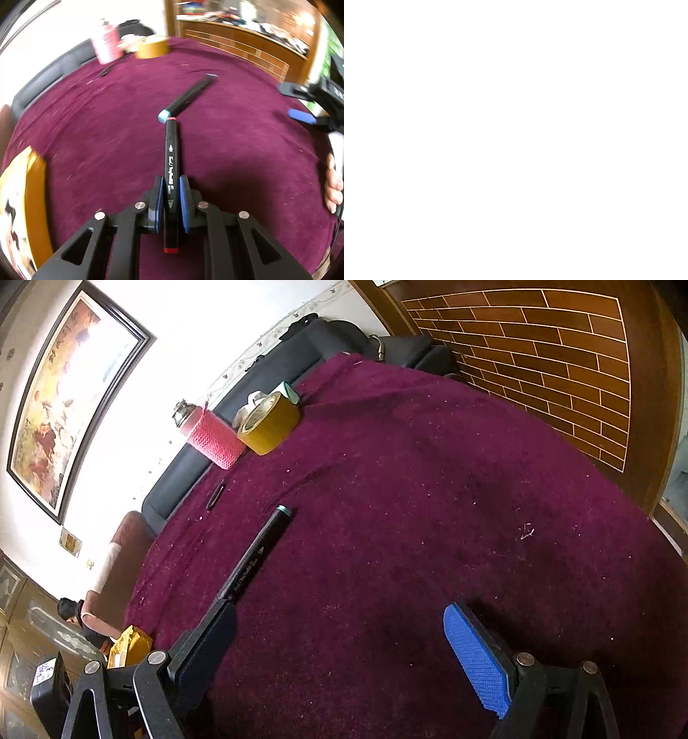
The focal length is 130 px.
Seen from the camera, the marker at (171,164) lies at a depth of 13 centimeters.
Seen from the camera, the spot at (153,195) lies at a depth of 9 centimeters.
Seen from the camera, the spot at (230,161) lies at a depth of 14 centimeters.
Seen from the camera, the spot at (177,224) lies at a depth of 10 centimeters.
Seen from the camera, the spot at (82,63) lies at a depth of 89 centimeters.
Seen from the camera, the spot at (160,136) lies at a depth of 17 centimeters.
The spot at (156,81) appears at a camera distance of 24 centimeters.
